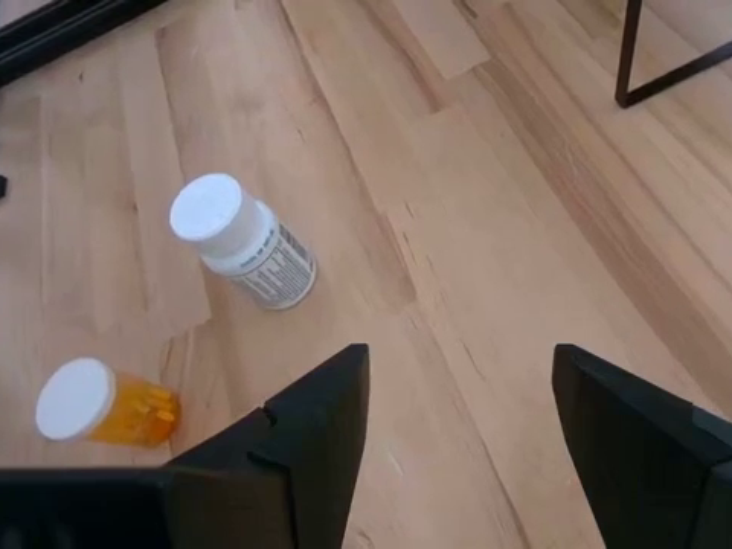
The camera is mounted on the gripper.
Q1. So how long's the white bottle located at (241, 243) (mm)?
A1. about 100 mm

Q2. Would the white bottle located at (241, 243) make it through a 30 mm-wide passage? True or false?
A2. false

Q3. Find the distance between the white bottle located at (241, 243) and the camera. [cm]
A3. about 27.6 cm

